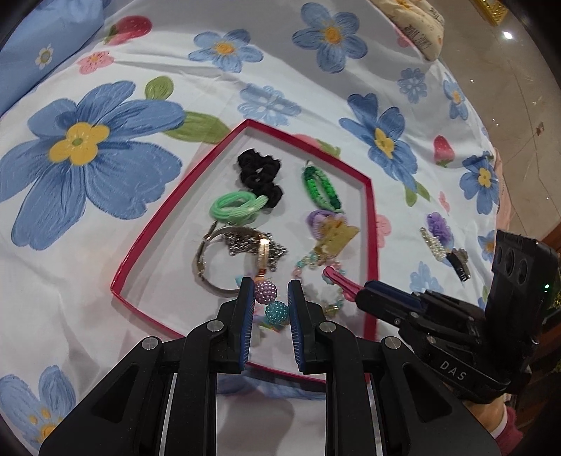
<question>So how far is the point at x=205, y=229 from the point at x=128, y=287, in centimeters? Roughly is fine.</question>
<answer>9cm.</answer>
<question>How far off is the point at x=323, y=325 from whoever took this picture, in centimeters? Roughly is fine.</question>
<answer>8cm.</answer>
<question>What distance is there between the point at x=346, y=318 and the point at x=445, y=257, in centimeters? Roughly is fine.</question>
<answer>34cm.</answer>
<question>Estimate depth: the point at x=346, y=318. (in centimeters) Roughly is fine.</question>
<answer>19cm.</answer>
